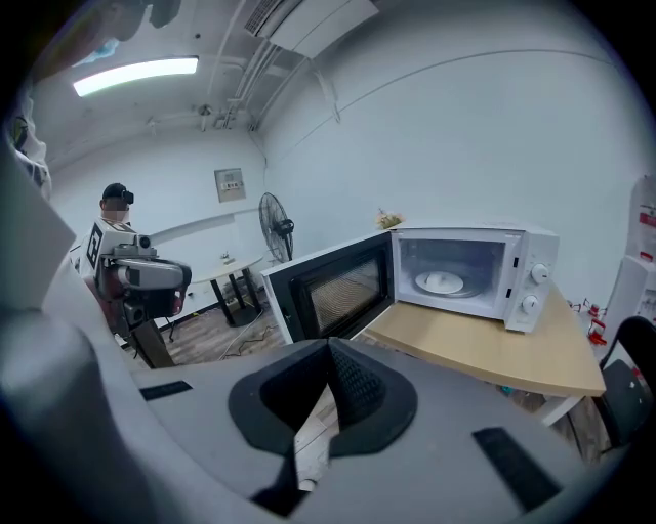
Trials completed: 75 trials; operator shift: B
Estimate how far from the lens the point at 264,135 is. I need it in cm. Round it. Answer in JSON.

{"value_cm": 224}

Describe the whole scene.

A wrist or gripper camera looks out over a white-walled room with a wood-look floor. A white appliance with its front open stands on a light wooden table, with a fan and a small round table further back. On the left, a person wearing a dark cap stands behind some robotic equipment.

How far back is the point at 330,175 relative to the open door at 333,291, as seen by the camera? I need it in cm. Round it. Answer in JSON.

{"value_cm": 123}

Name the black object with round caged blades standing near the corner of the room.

A fan

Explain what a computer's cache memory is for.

Cache memory keeps frequently used data close to the processor so it can be reached more quickly.

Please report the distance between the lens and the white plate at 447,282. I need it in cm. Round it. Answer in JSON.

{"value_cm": 41}

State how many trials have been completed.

75 trials have been completed.

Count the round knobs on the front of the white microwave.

Two

